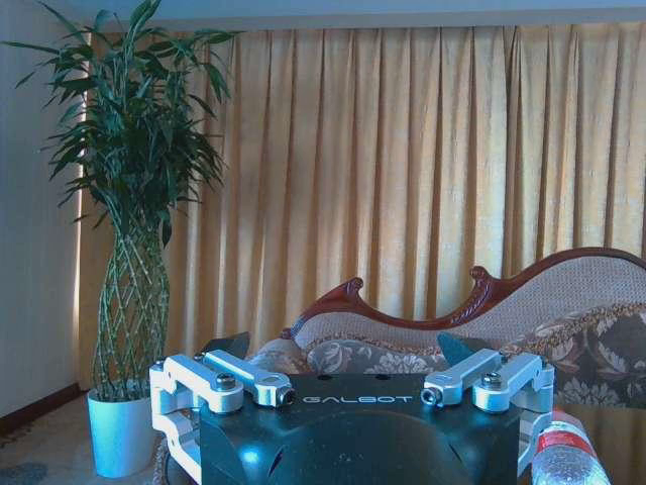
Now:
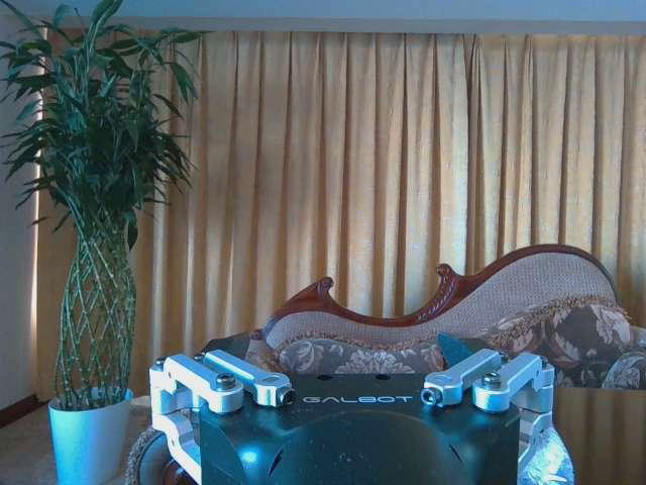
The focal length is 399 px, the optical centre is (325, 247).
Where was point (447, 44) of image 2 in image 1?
[486, 37]
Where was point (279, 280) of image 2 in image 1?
[309, 279]
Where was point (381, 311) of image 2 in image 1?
[412, 313]
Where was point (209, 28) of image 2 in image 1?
[242, 28]
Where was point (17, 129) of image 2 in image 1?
[61, 131]
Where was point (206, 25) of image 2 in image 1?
[239, 25]
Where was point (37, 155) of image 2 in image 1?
[79, 155]
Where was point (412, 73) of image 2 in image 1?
[448, 68]
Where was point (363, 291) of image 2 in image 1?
[394, 292]
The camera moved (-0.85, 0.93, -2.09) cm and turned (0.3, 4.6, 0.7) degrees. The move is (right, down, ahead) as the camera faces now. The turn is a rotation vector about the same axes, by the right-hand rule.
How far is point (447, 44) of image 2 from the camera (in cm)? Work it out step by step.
In image 1: (486, 37)
Lens distortion: small
Without the rotation = (486, 37) rotated by (-0.3, -4.6, -0.7) degrees = (447, 44)
Disparity in x = 447 - 447 = 0 px, too small to triangulate
Depth: about 239.4 cm
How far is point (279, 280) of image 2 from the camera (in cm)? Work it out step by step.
In image 1: (309, 279)
Lens distortion: small
Without the rotation = (309, 279) rotated by (-0.3, -4.6, -0.7) degrees = (277, 282)
Disparity in x = 277 - 279 = -2 px, too small to triangulate
Depth: about 244.6 cm
